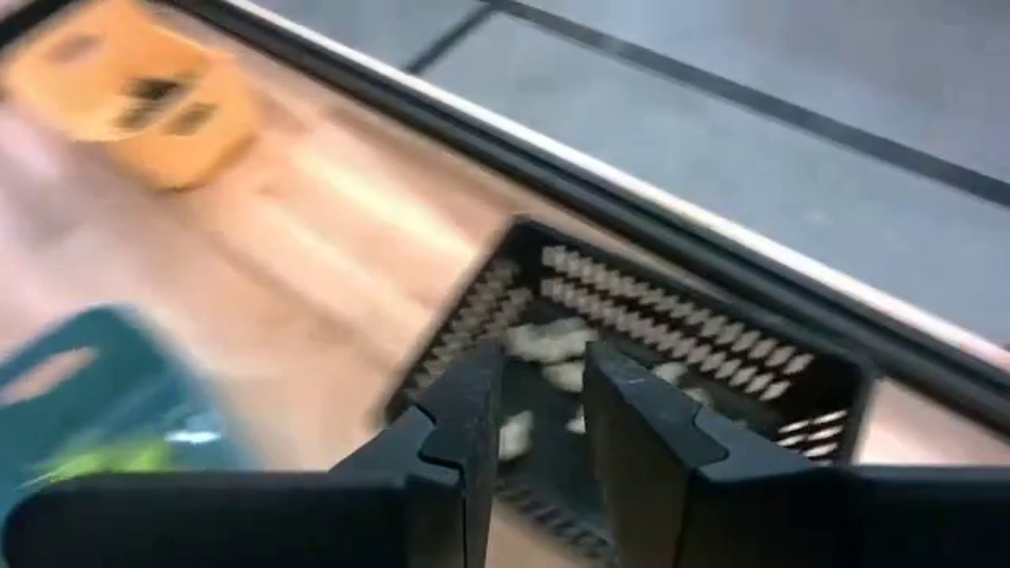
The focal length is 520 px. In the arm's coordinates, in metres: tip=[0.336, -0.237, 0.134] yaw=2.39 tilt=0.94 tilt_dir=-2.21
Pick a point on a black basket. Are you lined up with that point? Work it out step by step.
Black basket: pixel (663, 340)
Where the gripper would land if lowered vertically: (573, 492)
Error right in the picture ≈ 0.046 m
Error up in the picture ≈ 0.062 m
Picture right, in the arm's axes = (cos(yaw), sin(yaw)) = (cos(2.39), sin(2.39)) = (-0.731, 0.683)
Picture up, in the arm's axes = (-sin(yaw), cos(yaw)) = (-0.683, -0.731)
Move = error right × picture right + error up × picture up = 0.046 × (-0.731, 0.683) + 0.062 × (-0.683, -0.731) = (-0.076, -0.014) m
Goal = tip + move = (0.336, -0.237) + (-0.076, -0.014) = (0.260, -0.251) m
Length of the move = √((-0.076)² + (-0.014)²) = 0.077 m
Lined up (within 0.02 m)? 0.077 ≥ 0.02, so no
